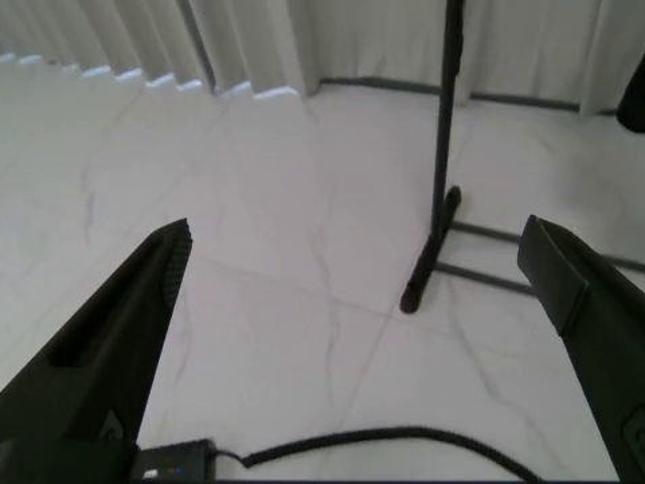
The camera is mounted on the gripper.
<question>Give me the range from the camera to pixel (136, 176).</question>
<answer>Approx. 57.1 in</answer>
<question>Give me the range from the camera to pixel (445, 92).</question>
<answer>Approx. 30.7 in</answer>
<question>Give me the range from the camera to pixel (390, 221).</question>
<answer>Approx. 46.0 in</answer>
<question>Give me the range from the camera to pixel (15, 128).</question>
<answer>Approx. 70.1 in</answer>
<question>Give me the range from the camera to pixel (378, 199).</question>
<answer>Approx. 48.4 in</answer>
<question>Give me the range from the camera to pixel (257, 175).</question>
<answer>Approx. 53.9 in</answer>
